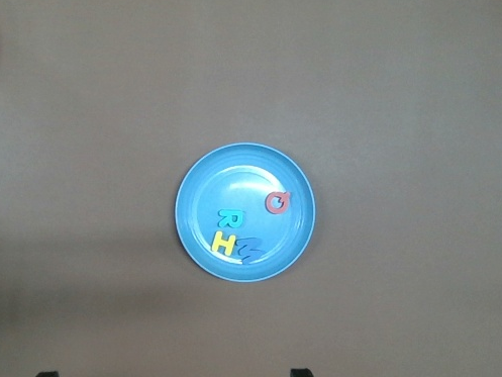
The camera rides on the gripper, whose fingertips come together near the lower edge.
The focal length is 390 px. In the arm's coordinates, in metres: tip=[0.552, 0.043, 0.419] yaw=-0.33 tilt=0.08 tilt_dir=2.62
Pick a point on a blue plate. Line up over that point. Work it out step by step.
Blue plate: at (245, 198)
Going straight down, the gripper lands at: (213, 245)
Error right in the image ~ 0.048 m
Error up in the image ~ 0.068 m
Image right, in the arm's axes = (cos(yaw), sin(yaw)) = (cos(-0.33), sin(-0.33)) = (0.946, -0.324)
Image up, in the arm's axes = (-sin(yaw), cos(yaw)) = (0.324, 0.946)
Move = error right * image right + error up * image up = 0.048 * (0.946, -0.324) + 0.068 * (0.324, 0.946) = (0.067, 0.049) m
Target = tip + move = (0.552, 0.043) + (0.067, 0.049) = (0.619, 0.092) m
Distance to move = sqrt(0.067**2 + 0.049**2) = 0.083 m
Lined up before the move (within 0.02 m)? 0.083 >= 0.02, so no
